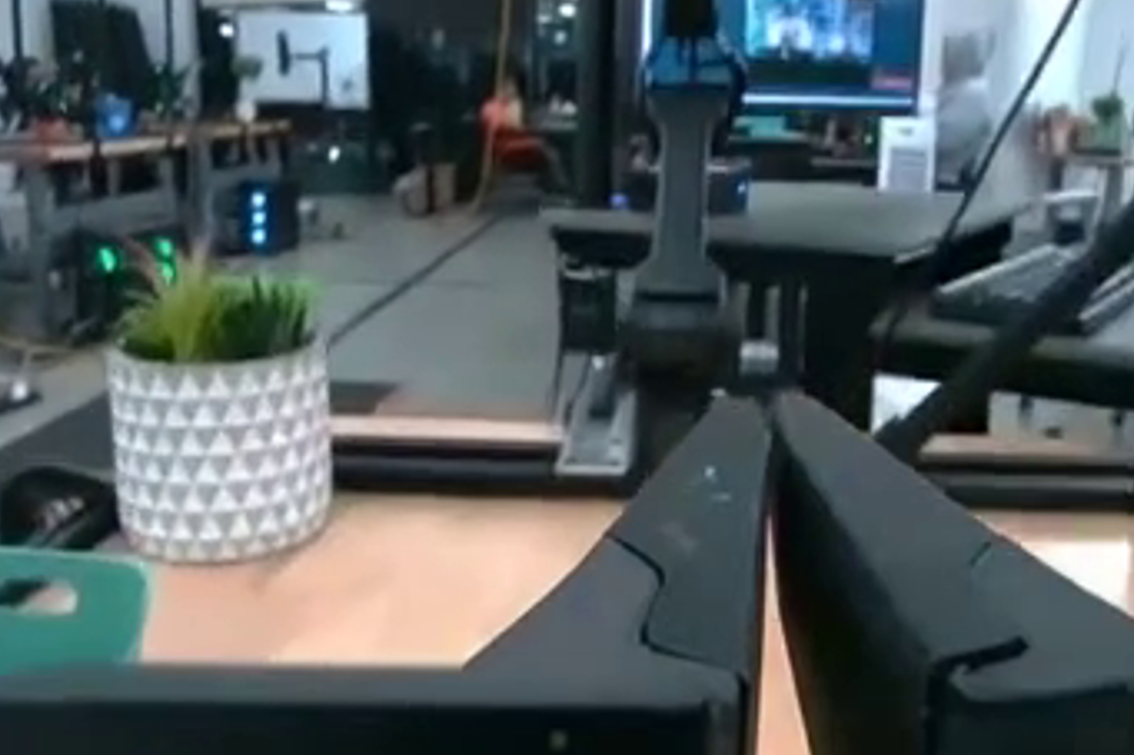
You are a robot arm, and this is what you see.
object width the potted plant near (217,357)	0.13 metres
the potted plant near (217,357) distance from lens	0.65 metres
